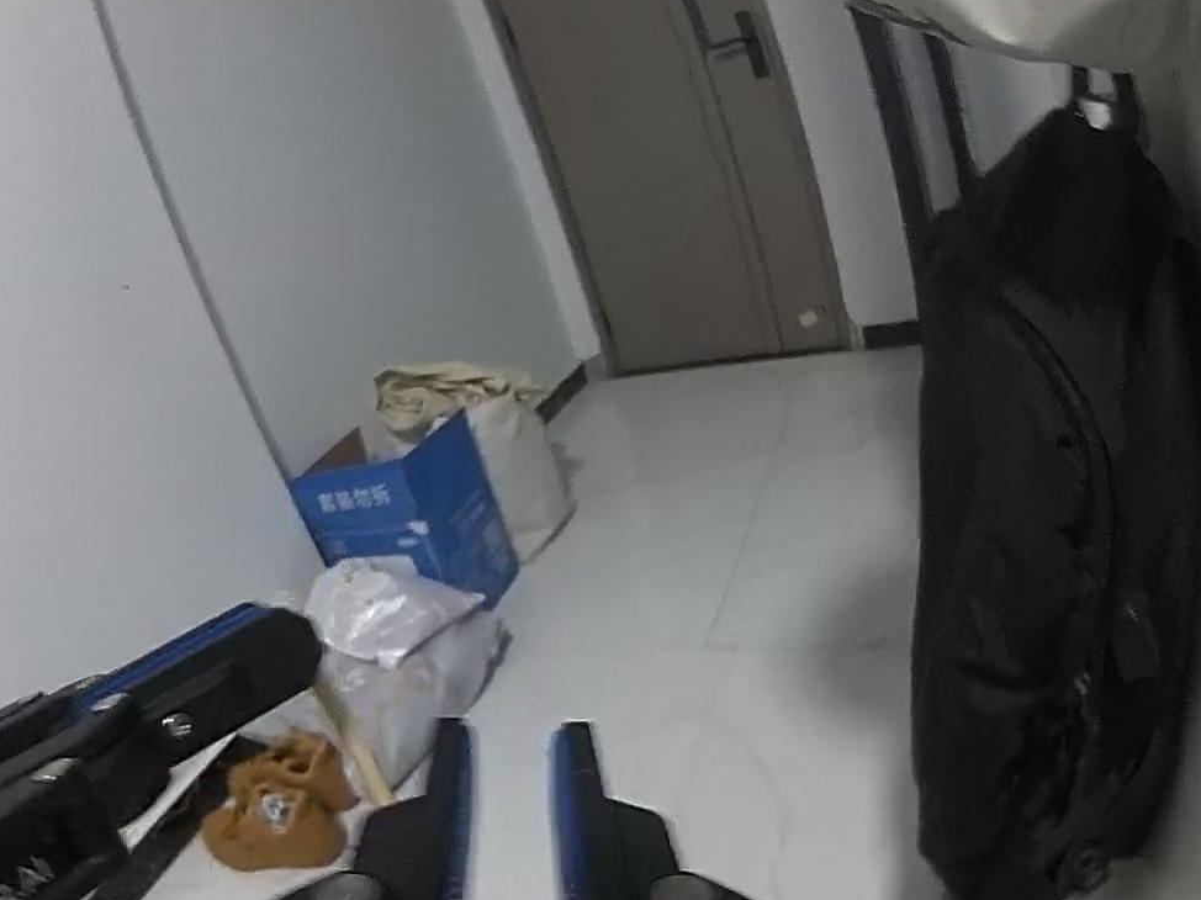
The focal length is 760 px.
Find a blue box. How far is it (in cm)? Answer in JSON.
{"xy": [427, 506], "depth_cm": 132.2}
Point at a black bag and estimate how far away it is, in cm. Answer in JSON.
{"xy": [1057, 282], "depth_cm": 23.1}
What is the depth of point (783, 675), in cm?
107.0
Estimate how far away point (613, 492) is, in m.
1.785
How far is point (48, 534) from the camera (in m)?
0.975
